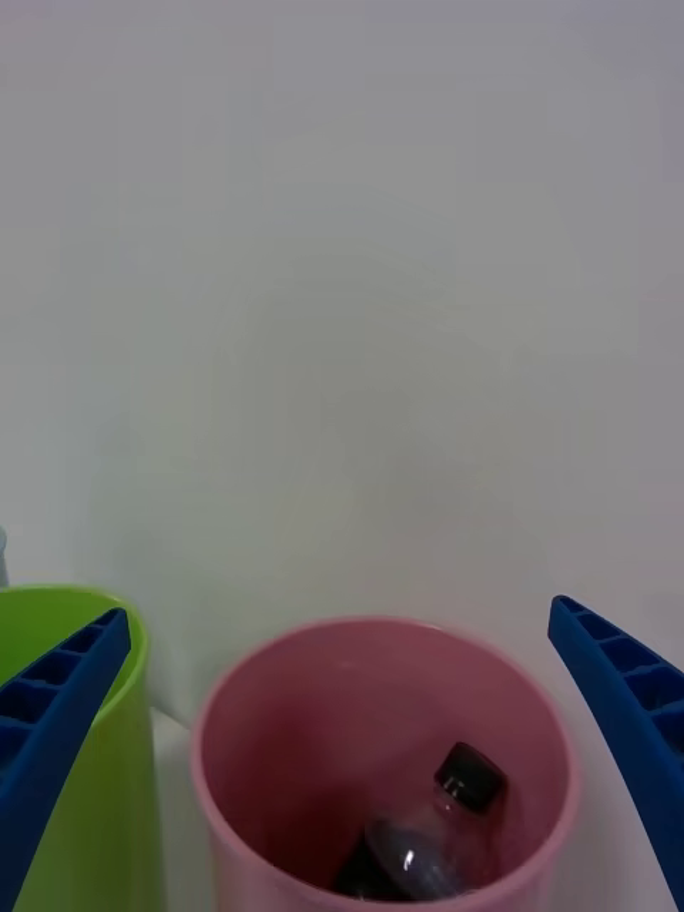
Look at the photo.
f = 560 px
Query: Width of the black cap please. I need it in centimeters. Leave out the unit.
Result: 2.9
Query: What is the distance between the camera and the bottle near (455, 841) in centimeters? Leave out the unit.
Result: 29.8
